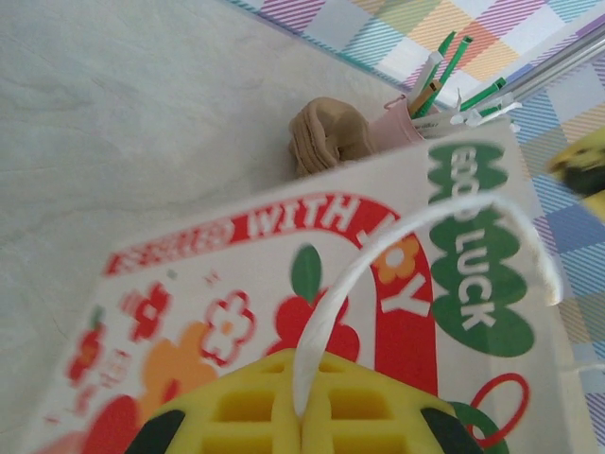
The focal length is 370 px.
- camera range to point (328, 429): 5.7 centimeters
- front-most of point (158, 132), point (433, 113): point (158, 132)
- point (158, 132) distance from point (112, 253): 14.8 centimeters
- point (160, 73) camera range: 43.8 centimeters
- point (112, 253) depth: 33.8 centimeters
- point (319, 49) camera distance: 65.7 centimeters
- point (319, 49) ↔ point (160, 73) distance: 32.8 centimeters
- point (75, 24) depth (from camera): 39.6 centimeters
